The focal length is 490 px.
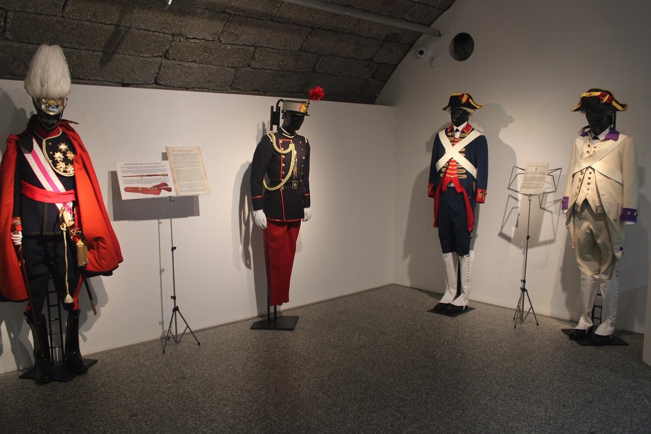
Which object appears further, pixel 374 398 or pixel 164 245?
pixel 164 245

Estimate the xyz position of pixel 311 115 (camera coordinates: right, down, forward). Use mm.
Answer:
(-125, -931, 4438)

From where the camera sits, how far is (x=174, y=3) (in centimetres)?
337

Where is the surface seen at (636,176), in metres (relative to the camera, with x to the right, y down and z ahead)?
(2.11, -0.27, 3.29)

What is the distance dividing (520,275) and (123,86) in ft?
12.0

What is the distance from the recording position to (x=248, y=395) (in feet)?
9.27

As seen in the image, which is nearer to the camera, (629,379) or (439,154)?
(629,379)

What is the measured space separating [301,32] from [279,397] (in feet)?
9.70

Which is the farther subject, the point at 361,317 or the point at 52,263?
the point at 361,317

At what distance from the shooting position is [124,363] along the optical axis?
3285 millimetres

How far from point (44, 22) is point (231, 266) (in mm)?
2165

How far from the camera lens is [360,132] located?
4.88m

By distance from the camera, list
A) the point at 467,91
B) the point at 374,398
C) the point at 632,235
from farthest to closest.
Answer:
the point at 467,91, the point at 632,235, the point at 374,398

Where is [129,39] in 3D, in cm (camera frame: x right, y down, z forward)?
(-138, -125, 341)

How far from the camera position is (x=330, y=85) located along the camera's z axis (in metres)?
4.91

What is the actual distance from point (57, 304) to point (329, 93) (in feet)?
10.3

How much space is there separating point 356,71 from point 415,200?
1.47 m

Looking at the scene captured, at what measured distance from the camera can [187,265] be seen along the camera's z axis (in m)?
3.83

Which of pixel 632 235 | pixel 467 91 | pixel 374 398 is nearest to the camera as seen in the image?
pixel 374 398

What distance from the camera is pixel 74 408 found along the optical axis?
270 centimetres

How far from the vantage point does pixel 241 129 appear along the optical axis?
13.2ft

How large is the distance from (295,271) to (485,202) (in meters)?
1.89

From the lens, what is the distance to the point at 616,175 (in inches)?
131
